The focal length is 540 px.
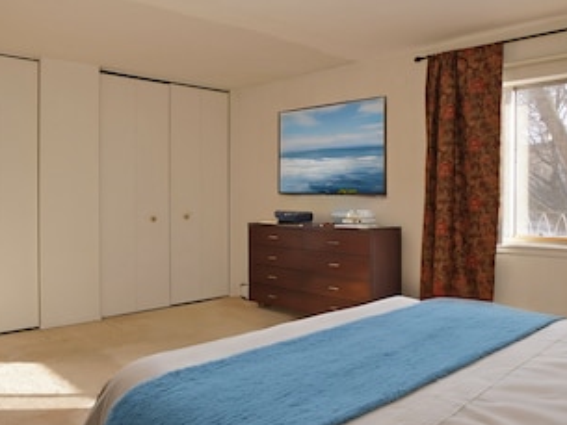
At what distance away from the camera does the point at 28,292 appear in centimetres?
491

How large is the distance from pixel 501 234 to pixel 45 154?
386 centimetres

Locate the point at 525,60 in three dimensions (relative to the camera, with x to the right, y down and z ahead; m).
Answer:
(1.73, -1.09, 3.66)

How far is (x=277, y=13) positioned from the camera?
142 inches

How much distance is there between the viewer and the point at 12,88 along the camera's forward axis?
15.6 feet

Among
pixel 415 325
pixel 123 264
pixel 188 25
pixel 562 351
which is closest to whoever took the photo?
pixel 562 351

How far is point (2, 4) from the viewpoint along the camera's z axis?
3.54 metres

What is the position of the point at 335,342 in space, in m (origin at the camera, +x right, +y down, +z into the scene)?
(0.21, 0.50, 2.07)

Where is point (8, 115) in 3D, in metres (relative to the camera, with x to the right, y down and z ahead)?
(-2.24, -0.80, 4.76)

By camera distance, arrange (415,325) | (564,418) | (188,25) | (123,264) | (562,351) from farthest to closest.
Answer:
1. (123,264)
2. (188,25)
3. (415,325)
4. (562,351)
5. (564,418)

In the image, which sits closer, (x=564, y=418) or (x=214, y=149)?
(x=564, y=418)

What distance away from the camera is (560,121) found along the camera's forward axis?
3678 millimetres

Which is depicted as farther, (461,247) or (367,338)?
(461,247)

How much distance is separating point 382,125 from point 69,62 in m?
2.80

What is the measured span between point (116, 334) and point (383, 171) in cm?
261

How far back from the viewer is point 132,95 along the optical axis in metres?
5.46

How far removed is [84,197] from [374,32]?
3.00m

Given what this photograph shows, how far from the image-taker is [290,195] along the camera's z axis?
558 centimetres

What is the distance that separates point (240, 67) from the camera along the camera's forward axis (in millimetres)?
5097

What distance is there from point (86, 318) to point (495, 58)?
4.15m

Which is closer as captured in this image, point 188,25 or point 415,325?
point 415,325

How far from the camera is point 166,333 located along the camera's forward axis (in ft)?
15.2

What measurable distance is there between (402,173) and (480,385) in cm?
309
